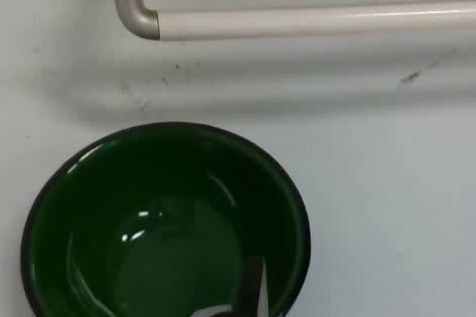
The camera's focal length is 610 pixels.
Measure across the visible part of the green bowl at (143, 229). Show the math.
Real size: about 15.0 cm
Edge pixels: (21, 267), (303, 205)
Size in the image = sqrt((303 - 21)^2 + (267 - 205)^2) = 289 px
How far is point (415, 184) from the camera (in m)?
0.404
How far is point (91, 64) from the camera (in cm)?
40.9
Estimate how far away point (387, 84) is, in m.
0.434
